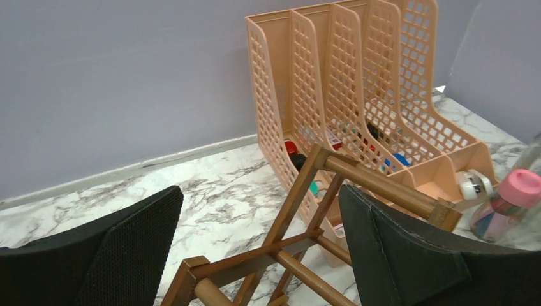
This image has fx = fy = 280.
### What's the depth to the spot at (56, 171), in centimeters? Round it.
56 centimeters

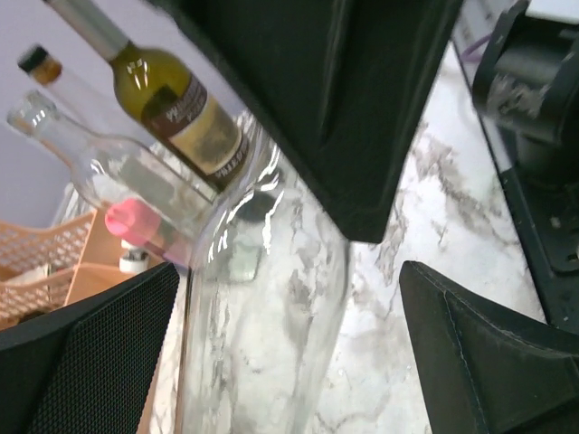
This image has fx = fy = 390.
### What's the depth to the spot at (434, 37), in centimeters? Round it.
9 centimeters

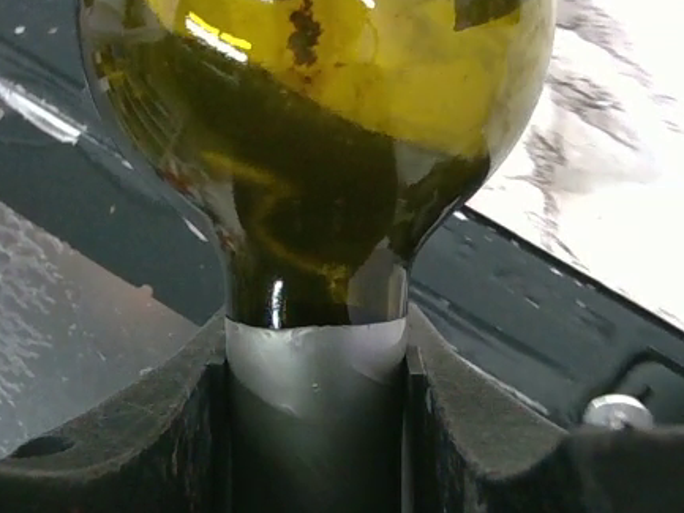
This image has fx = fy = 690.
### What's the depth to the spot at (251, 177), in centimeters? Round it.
9 centimeters

